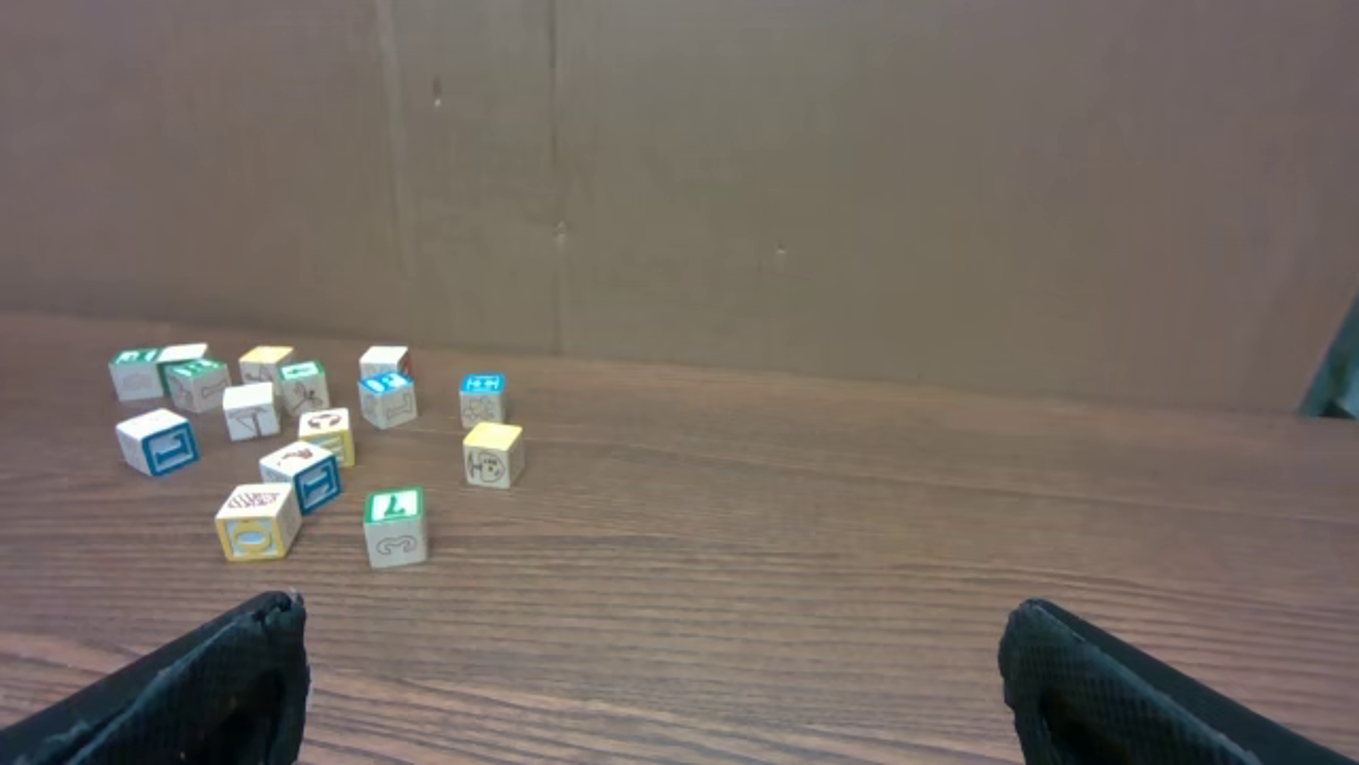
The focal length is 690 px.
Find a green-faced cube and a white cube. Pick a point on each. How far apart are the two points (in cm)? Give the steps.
Green-faced cube: at (393, 517), depth: about 36.8 cm
White cube: at (247, 402), depth: about 47.7 cm
Offset across the image: about 15.8 cm
Depth offset = 47.7 - 36.8 = 10.9 cm
Straight-line distance = sqrt(offset across the image^2 + depth offset^2) = sqrt(15.8^2 + 10.9^2) = 19.2 cm
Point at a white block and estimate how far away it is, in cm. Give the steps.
Pixel: (385, 389)
Edge pixels: (385, 372), (390, 425)
Size in pixels = sqrt((390 - 385)^2 + (425 - 372)^2) = 53 px
Physical size: about 4.0 cm
Distance from the camera = focal length * physical size / size in pixels = 690 * 4.0 / 53 = 52.1 cm
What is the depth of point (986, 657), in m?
0.336
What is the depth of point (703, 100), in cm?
54.3
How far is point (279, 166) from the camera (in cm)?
60.6
